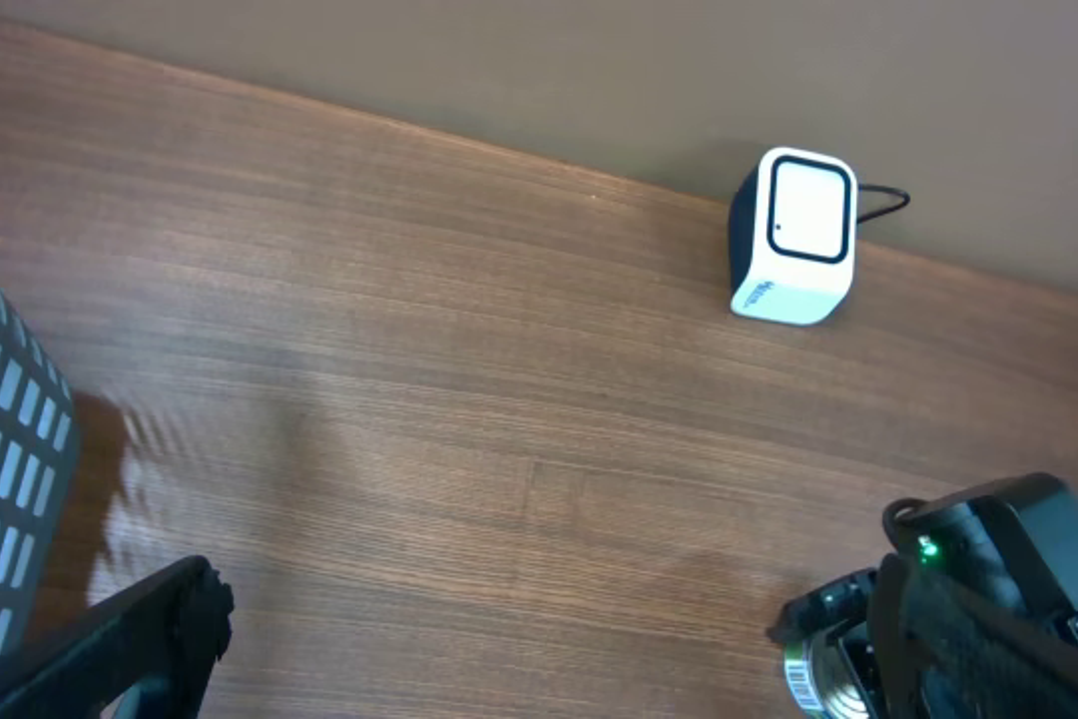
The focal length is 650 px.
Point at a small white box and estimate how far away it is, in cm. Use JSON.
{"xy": [793, 212], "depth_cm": 51.4}
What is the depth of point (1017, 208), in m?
0.59
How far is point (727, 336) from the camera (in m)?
0.54
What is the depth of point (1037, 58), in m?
0.46
